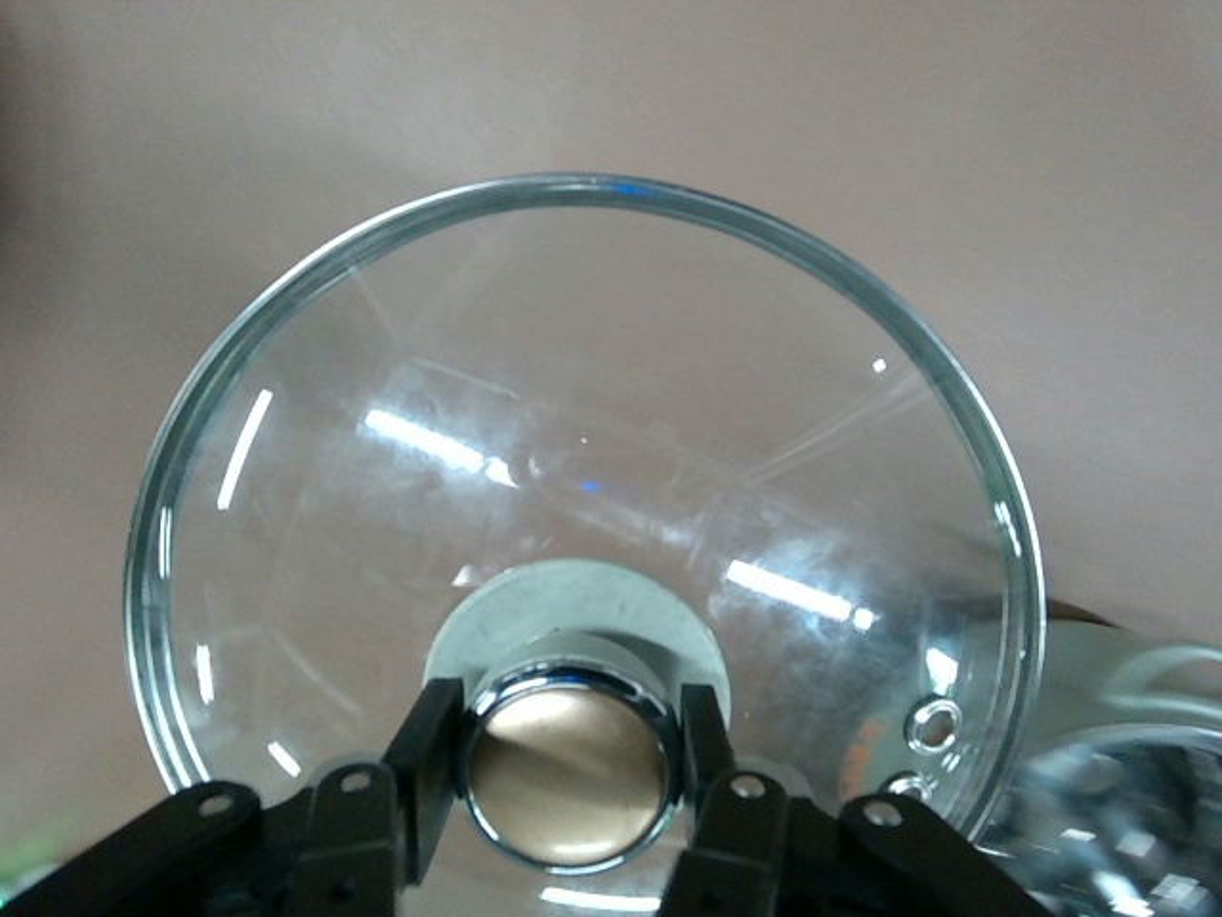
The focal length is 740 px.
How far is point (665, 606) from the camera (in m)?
0.165
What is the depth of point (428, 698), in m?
0.148
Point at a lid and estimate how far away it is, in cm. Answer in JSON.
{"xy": [302, 568], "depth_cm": 22.3}
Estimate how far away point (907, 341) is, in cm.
18.3
